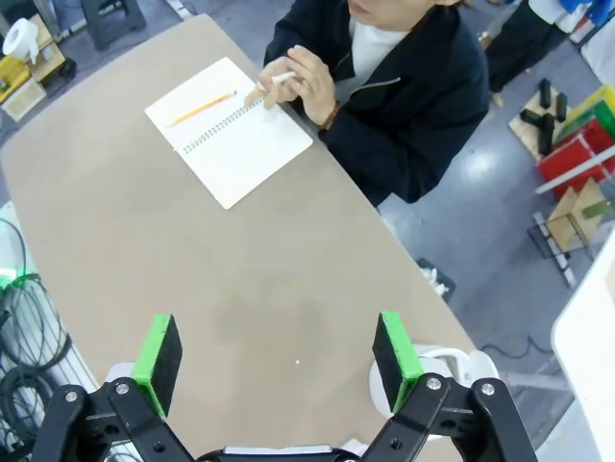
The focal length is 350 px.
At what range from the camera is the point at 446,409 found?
0.284ft

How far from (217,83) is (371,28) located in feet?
1.061

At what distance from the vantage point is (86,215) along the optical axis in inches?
22.30

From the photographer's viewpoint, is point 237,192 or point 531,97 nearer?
point 237,192

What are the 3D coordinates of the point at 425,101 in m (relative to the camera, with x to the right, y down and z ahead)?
(0.202, -0.236, 0.545)

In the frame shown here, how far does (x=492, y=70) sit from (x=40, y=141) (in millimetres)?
1965

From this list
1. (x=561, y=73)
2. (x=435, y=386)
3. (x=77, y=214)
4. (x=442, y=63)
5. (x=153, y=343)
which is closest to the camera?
(x=435, y=386)

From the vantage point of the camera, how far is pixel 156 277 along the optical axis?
56.1cm

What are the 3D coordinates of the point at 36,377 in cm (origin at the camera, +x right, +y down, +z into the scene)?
(-62.9, 32.0, 58.7)

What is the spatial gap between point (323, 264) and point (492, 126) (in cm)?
177.3

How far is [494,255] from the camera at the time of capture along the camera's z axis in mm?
1642

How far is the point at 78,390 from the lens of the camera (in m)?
0.081

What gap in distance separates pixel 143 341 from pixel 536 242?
1967 mm

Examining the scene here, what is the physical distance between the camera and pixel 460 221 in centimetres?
165.5

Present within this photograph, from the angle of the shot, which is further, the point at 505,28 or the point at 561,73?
the point at 561,73

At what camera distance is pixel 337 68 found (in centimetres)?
65.0

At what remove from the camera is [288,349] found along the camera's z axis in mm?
563

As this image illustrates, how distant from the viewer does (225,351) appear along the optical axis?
0.549 meters

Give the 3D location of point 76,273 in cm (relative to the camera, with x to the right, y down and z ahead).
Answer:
(-42.2, 6.3, 54.1)

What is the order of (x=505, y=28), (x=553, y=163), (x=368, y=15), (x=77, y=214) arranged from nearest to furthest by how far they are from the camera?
(x=368, y=15) < (x=77, y=214) < (x=505, y=28) < (x=553, y=163)

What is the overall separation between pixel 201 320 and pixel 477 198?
1605 millimetres

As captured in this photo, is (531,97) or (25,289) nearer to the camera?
(25,289)

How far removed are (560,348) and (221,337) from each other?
2.423 ft
